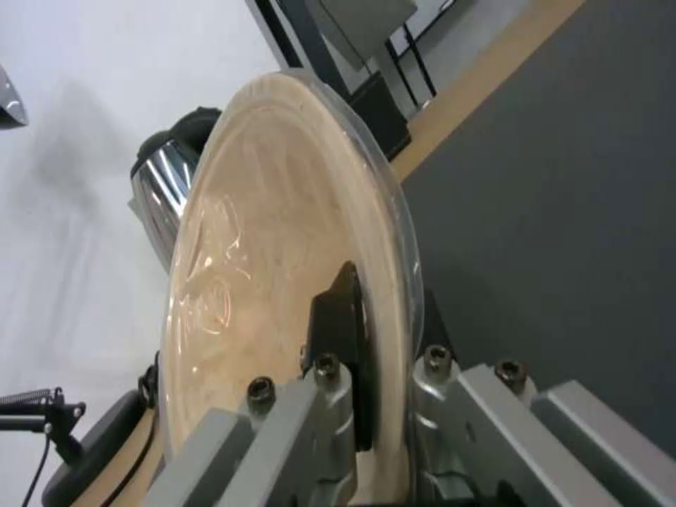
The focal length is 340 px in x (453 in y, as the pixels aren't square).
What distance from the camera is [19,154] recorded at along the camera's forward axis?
580mm

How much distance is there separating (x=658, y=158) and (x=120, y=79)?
704 mm

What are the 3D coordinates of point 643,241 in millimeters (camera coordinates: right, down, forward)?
(133, -5, 148)

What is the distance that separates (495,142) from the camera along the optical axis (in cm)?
32.8

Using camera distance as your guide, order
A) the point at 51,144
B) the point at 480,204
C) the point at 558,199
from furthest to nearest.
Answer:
1. the point at 51,144
2. the point at 480,204
3. the point at 558,199

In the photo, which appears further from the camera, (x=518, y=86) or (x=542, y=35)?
(x=542, y=35)

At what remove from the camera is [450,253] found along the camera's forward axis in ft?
0.806

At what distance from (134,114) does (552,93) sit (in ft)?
2.068

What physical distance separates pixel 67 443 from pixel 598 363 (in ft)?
1.949

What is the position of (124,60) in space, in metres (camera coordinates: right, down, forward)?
(-0.367, -0.252, 0.579)

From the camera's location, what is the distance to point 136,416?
1.618ft

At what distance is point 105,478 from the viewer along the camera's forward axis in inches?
17.00

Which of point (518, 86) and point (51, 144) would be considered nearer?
point (518, 86)

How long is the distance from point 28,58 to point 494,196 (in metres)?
0.729

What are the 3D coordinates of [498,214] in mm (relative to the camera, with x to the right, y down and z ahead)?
(111, -22, 238)

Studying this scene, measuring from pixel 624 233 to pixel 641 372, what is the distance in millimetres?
65

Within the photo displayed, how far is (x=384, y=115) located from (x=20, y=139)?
620 mm

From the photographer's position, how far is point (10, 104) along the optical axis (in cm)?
42.8

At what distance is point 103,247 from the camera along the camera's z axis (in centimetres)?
62.7

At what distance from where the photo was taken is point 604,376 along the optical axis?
0.121 meters

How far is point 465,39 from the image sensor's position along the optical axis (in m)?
2.453

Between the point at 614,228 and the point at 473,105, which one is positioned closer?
the point at 614,228

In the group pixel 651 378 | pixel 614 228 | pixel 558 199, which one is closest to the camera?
pixel 651 378
